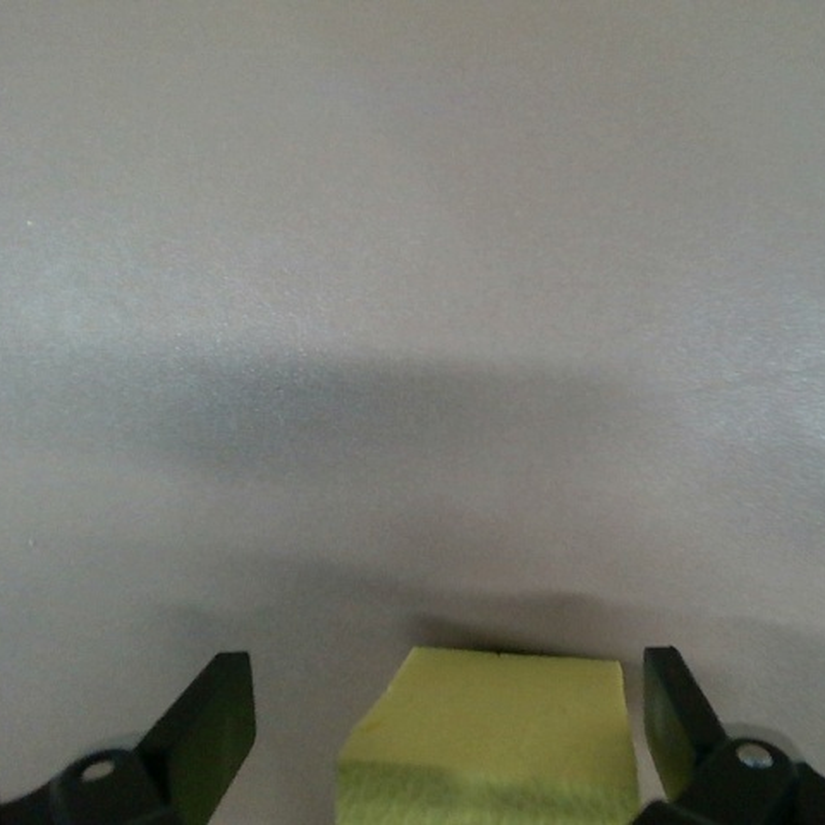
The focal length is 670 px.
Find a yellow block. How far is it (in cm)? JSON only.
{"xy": [501, 729], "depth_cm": 14.5}
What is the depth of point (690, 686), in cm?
12.9
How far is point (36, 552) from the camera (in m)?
0.210
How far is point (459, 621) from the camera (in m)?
0.192
